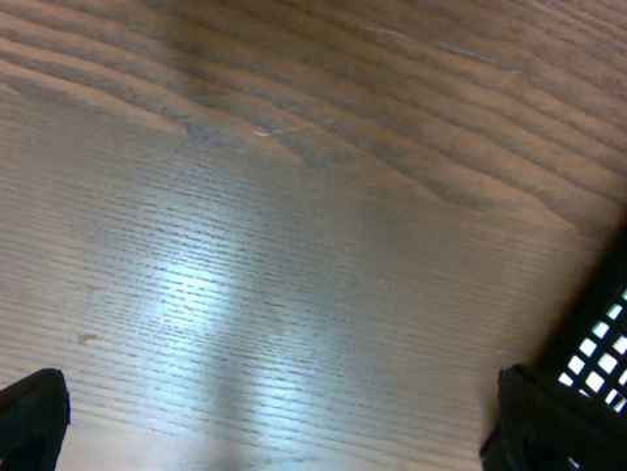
Q: Distance from the surface at [45, 234] to the surface at [307, 215]? (Unit: millimetres) Digits only.
A: 134
Q: I'd like to know the distance between the surface at [186, 124] and the surface at [32, 335]. (Unit: millimetres) Digits only.
A: 144
Q: What's the distance to the surface at [297, 191] from the camera position? (Unit: millimetres) Digits only.
A: 218
Q: Please estimate how far the surface at [325, 216] lies from the surface at [421, 177]. (Unit: millimetres) Digits only.
A: 54
